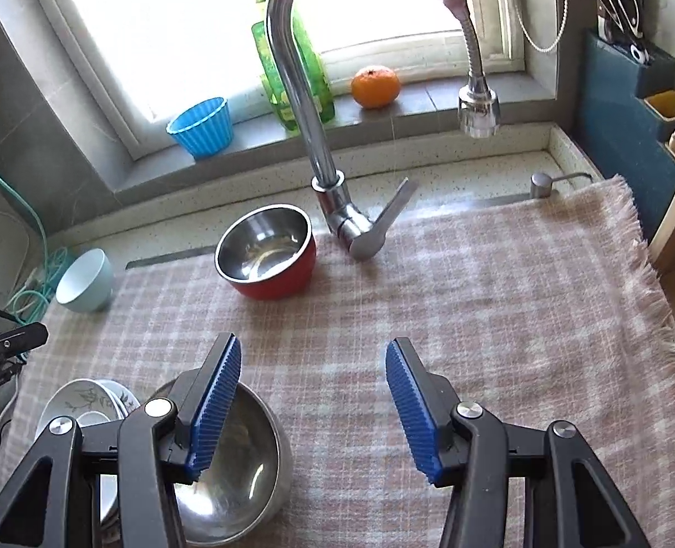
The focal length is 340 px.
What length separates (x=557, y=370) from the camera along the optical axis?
0.251 m

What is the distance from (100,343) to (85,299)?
0.067 metres

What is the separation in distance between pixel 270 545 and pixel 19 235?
0.872 m

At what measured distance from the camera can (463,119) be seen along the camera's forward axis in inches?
13.21

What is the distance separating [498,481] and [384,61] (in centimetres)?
61.6

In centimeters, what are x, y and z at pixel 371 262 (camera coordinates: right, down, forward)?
(3.8, -1.3, 37.4)

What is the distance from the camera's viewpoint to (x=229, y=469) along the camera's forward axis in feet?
0.771

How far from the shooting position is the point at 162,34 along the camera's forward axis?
1.427 ft

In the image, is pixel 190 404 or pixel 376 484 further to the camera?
pixel 376 484

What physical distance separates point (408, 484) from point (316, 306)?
7.80 inches

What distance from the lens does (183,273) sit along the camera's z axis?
0.439m

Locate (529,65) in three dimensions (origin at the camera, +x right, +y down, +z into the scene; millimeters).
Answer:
(334, -343, 432)

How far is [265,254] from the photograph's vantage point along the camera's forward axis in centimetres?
39.0

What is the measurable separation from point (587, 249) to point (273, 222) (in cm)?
36.6

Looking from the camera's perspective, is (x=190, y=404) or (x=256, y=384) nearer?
(x=190, y=404)

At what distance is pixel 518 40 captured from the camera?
1.340 feet

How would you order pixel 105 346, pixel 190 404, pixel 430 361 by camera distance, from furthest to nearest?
1. pixel 105 346
2. pixel 430 361
3. pixel 190 404

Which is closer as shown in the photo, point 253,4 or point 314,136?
point 314,136

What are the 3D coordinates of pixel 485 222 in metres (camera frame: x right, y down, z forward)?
(0.171, -0.057, 0.366)

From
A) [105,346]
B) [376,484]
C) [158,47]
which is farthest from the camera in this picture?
[158,47]

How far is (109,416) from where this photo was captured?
0.949ft

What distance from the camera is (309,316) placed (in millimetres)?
349

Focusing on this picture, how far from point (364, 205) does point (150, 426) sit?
0.438m
